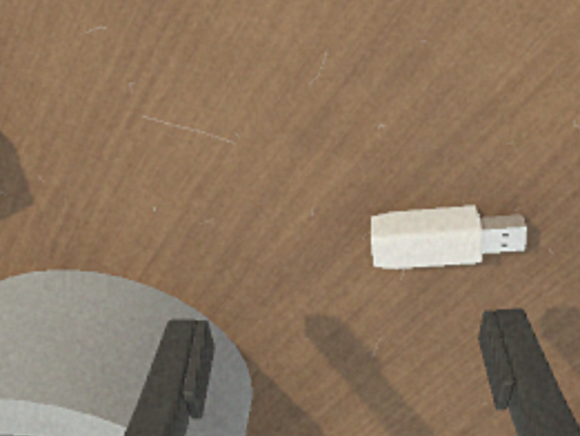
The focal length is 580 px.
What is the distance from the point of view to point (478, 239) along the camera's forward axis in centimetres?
15.0

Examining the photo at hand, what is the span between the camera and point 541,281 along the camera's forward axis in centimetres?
17.4

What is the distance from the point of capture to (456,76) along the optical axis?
0.453ft

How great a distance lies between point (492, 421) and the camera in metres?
0.217

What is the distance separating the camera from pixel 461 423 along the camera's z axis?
219 mm

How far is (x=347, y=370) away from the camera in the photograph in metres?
0.207

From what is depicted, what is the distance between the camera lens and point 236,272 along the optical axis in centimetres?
18.3
